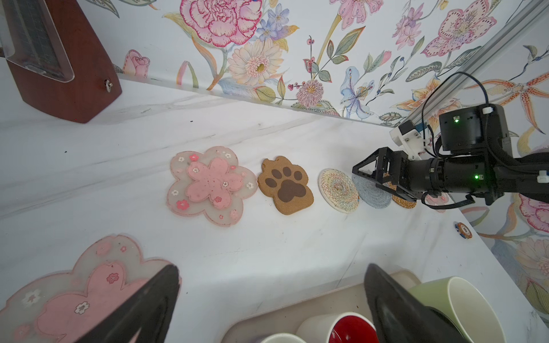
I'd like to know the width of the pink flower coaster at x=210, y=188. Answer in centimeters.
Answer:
14.1 cm
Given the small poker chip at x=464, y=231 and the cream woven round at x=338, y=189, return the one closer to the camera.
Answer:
the cream woven round
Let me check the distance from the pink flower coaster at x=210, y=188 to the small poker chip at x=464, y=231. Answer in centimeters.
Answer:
65.3 cm
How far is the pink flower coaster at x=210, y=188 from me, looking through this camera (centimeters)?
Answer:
33.1 cm
